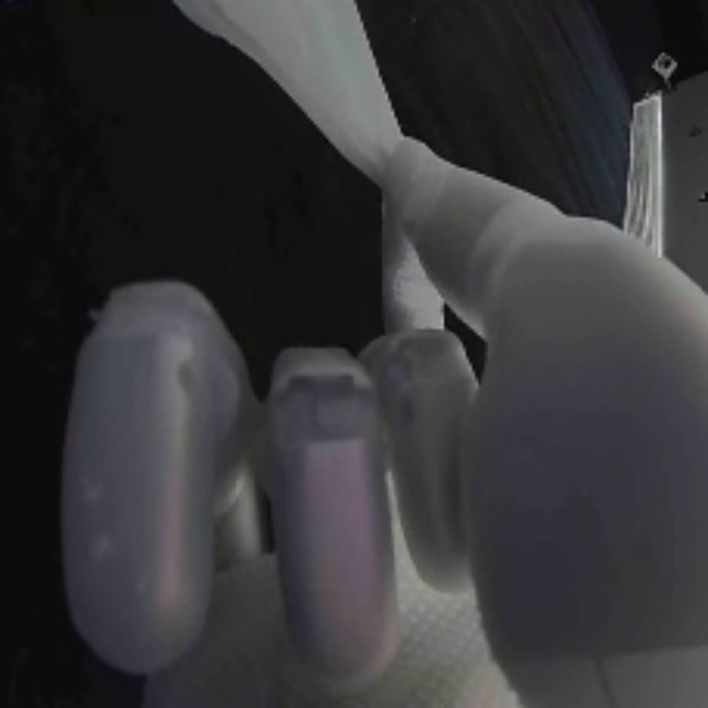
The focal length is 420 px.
Query: Let me know the depth of the surface at (690, 144). I need it in centimetres.
Result: approx. 164 cm
Query: Looking at this photo, would you say the surface at (625, 166) is nearer to the camera than the surface at (426, 54)? (yes/no)
Result: no
Query: distance from camera to the surface at (436, 69)? I need it in centimetres.
Result: approx. 103 cm
Query: Please report the distance between the lens and the surface at (706, 38). I need it in centimetres.
Result: approx. 159 cm
Query: The surface at (510, 100): more than 300 cm from the lens or not? (yes/no)
Result: no
Query: More than 82 cm between the camera and the surface at (470, 163)? (yes/no)
Result: yes
Query: Find the real distance, not the image one, between the surface at (426, 54) and the surface at (690, 144). I need it in centimetres.
Result: approx. 176 cm
